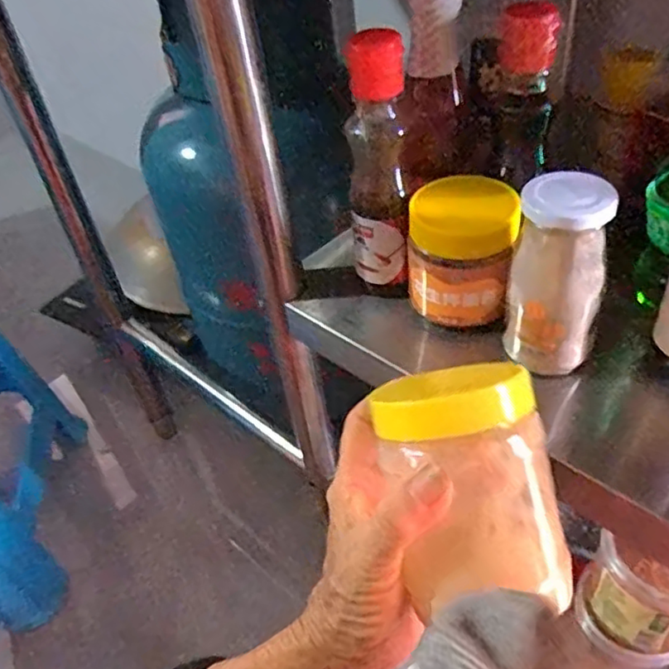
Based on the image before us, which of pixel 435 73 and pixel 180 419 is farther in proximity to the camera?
pixel 180 419

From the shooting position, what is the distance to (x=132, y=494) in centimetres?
99.0

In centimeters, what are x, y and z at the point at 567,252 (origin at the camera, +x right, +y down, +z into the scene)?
(12.6, -4.4, 34.5)

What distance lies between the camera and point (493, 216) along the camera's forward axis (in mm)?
400

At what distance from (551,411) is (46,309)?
1.03 metres

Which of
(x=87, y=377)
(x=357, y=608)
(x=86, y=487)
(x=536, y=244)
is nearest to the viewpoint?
(x=357, y=608)

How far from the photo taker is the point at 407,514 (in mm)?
254

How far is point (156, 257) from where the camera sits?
1100mm

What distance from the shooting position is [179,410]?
3.386ft

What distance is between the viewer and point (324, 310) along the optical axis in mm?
490

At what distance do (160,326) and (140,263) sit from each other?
0.388 ft

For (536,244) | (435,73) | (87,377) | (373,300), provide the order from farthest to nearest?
1. (87,377)
2. (373,300)
3. (435,73)
4. (536,244)

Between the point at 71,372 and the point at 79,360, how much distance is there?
1.02 inches

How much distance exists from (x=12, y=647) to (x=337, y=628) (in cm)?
77.3

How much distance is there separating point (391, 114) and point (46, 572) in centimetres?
79.6

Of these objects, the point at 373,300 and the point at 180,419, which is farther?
the point at 180,419

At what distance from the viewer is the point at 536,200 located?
0.34m

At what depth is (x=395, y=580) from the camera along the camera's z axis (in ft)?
0.88

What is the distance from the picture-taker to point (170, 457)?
39.72 inches

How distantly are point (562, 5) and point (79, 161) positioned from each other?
1454mm

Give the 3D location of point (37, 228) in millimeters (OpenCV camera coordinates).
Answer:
(-723, -259, 1551)

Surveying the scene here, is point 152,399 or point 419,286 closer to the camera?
point 419,286

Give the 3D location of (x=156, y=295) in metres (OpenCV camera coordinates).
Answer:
(-0.309, -0.068, 1.101)
